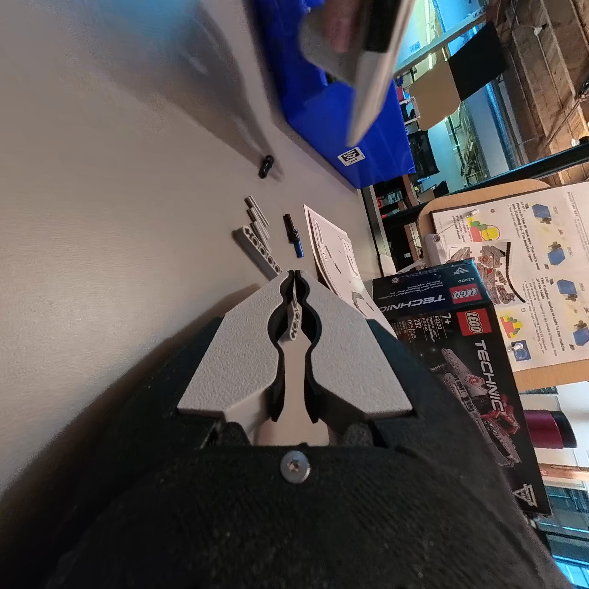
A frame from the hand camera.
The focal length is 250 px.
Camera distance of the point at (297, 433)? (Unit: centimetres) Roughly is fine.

16 cm

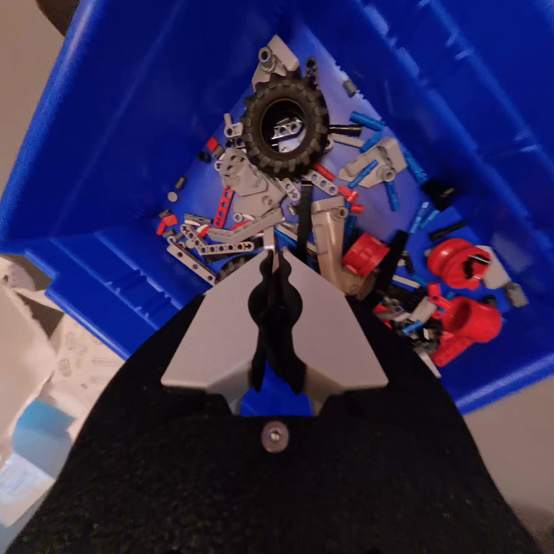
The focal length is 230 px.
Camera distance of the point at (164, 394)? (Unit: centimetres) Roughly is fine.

6 cm

